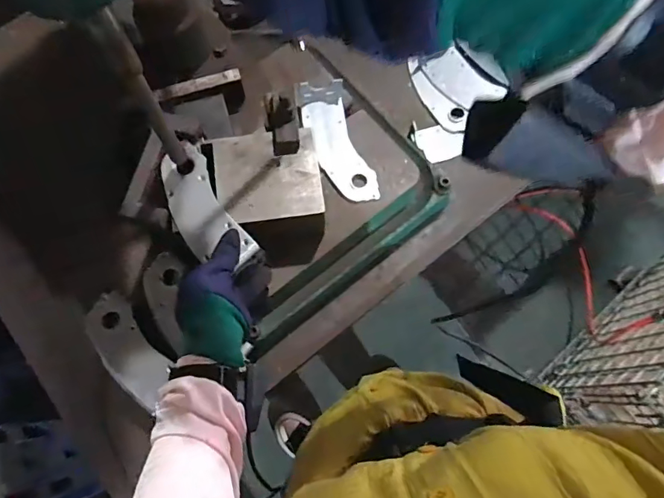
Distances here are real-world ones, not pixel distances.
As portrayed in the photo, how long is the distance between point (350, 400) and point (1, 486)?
1.776 ft

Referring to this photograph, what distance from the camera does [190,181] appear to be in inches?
21.87

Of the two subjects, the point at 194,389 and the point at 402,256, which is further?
the point at 402,256

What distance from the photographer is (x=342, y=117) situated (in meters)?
0.67

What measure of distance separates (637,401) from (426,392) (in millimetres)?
608

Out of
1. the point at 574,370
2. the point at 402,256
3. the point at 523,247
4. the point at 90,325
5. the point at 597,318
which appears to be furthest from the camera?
the point at 523,247

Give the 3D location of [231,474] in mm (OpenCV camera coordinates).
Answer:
(-92, 206, 412)

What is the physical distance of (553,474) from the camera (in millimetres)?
231

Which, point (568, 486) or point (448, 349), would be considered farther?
point (448, 349)

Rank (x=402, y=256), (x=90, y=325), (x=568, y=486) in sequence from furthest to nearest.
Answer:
(x=402, y=256) → (x=90, y=325) → (x=568, y=486)

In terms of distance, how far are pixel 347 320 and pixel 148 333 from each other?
266 millimetres

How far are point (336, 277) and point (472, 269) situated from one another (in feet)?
2.94

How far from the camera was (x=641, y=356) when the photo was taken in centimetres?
90.4

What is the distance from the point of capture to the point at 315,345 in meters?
0.63

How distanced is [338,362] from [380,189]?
83.2 centimetres

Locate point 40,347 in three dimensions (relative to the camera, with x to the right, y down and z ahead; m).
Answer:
(-0.419, 0.142, 0.638)

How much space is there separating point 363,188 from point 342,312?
17.4 cm

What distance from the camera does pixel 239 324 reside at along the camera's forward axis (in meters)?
0.48

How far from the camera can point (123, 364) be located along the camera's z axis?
560mm

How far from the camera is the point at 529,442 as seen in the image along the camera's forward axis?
0.25 meters

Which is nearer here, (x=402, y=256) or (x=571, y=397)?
(x=402, y=256)

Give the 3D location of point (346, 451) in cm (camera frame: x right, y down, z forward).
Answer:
(1.2, 17.3, 39.2)

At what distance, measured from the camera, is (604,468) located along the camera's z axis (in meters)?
0.23
